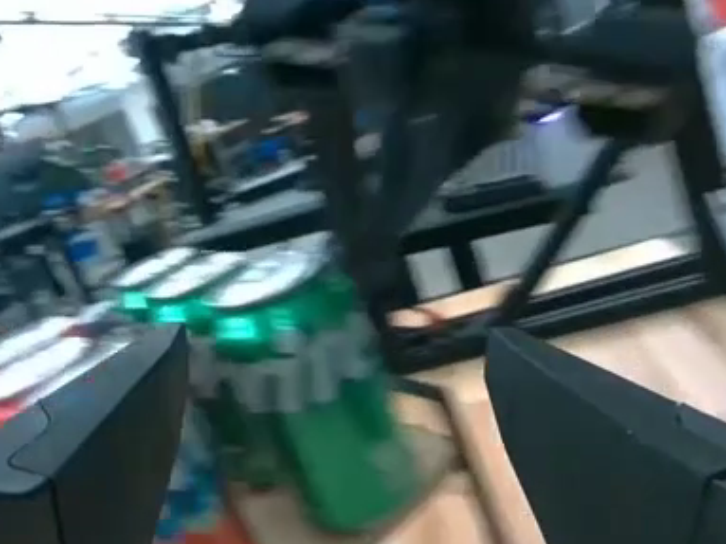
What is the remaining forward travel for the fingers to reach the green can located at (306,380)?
about 12.2 cm
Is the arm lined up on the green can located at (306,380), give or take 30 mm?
no
